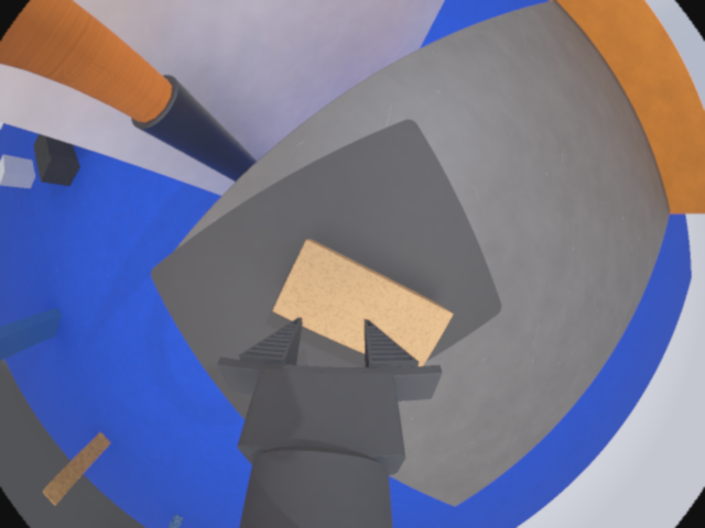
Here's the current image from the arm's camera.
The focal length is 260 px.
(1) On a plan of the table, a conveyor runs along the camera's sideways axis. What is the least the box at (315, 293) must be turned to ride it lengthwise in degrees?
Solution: approx. 27 degrees
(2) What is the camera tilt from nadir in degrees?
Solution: approx. 7 degrees
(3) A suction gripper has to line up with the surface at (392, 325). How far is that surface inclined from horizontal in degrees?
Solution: approx. 0 degrees
